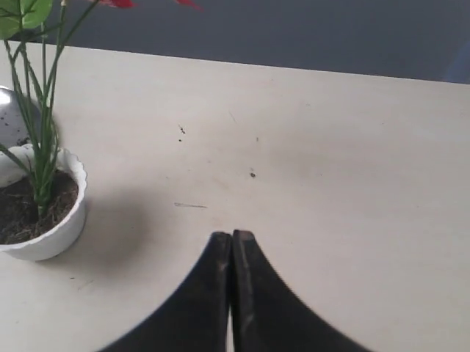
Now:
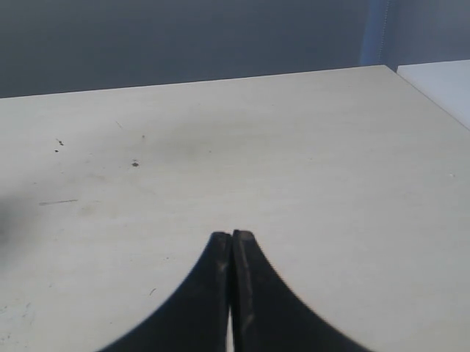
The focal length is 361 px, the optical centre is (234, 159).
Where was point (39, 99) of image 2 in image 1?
[152, 62]
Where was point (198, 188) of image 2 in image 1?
[311, 218]
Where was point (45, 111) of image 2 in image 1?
[160, 81]
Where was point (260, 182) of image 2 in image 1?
[367, 225]
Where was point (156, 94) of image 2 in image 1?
[265, 81]
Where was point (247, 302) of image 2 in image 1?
on the gripper
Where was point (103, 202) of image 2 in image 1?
[229, 214]
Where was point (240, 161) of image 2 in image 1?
[349, 193]
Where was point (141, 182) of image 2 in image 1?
[260, 199]
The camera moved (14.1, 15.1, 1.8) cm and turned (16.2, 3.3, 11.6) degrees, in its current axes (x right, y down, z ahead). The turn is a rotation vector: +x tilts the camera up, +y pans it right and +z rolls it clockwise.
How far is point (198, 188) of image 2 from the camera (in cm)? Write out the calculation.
In image 1: (311, 218)
Lens distortion: small
With the camera's turn undone = (311, 218) rotated by (-16.2, -3.3, -11.6) degrees = (317, 312)
Disparity in y = 312 - 188 = 124 px
Pixels from centre = 312 - 159 = 153 px
Depth = (focal length * move down - pixels from centre * move ahead) / disparity = (361 * 15.1 - 153 * 1.8) / 124 = (5451.1 - 275.4) / 124 = 5175.7 / 124 = 41.7 cm
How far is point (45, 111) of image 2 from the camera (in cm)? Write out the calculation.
In image 1: (160, 81)
Lens distortion: small
With the camera's turn undone = (160, 81) rotated by (-16.2, -3.3, -11.6) degrees = (135, 202)
Disparity in y = 202 - 111 = 91 px
Pixels from centre = 202 - 159 = 43 px
Depth = (focal length * move down - pixels from centre * move ahead) / disparity = (361 * 15.1 - 43 * 1.8) / 91 = (5451.1 - 77.4) / 91 = 5373.7 / 91 = 59.1 cm
